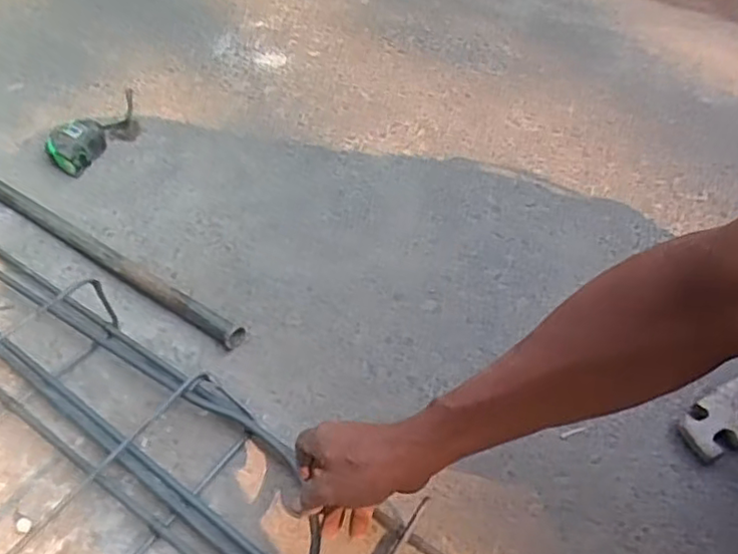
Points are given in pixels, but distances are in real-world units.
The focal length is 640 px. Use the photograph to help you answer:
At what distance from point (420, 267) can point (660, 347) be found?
406 millimetres

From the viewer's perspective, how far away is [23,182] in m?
0.888

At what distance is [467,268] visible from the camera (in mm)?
760

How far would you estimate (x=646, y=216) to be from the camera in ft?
2.635

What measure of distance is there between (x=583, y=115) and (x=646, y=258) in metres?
0.633

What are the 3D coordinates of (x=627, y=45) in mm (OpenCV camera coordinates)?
(456, -408, 1104)

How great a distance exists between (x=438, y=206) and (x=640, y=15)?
66.6 centimetres

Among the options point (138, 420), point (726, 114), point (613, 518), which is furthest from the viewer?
point (726, 114)

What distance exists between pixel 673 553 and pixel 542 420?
0.235m

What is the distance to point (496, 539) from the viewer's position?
56.3 centimetres

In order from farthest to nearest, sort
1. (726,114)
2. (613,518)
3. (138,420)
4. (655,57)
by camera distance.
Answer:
(655,57)
(726,114)
(138,420)
(613,518)

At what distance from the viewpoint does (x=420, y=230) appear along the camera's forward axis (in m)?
0.802

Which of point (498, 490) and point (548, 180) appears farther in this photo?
point (548, 180)

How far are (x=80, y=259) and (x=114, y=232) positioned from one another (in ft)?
0.175

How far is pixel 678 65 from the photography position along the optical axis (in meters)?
1.028

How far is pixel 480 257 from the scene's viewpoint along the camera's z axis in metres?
0.769

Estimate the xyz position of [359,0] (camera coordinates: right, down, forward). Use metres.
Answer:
(-0.017, -0.513, 1.186)

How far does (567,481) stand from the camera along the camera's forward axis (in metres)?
0.589

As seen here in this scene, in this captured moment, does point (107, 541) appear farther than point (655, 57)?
No

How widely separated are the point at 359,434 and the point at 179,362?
29.3 cm

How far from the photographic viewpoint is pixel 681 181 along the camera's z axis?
0.834 metres

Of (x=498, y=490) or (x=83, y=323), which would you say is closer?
(x=498, y=490)

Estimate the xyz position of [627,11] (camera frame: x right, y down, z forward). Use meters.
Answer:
(0.485, -0.498, 1.173)
